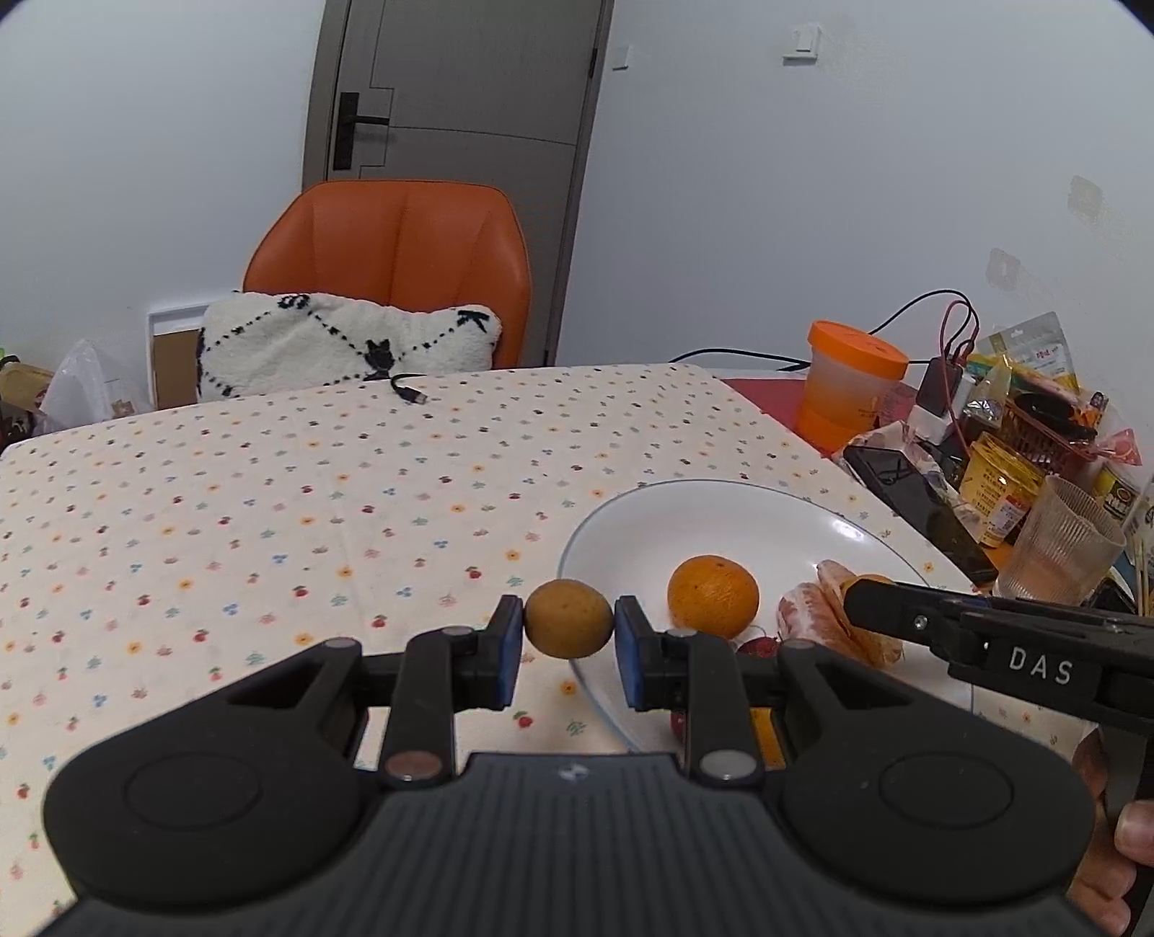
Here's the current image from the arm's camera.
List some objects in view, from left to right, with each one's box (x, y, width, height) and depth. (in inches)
orange leather chair: [243, 180, 288, 188], 31.6 in
white plate: [558, 480, 414, 271], 10.5 in
plastic jar: [796, 320, 113, 133], 16.8 in
black smartphone: [844, 445, 153, 141], 15.9 in
yellow can: [959, 433, 85, 114], 13.5 in

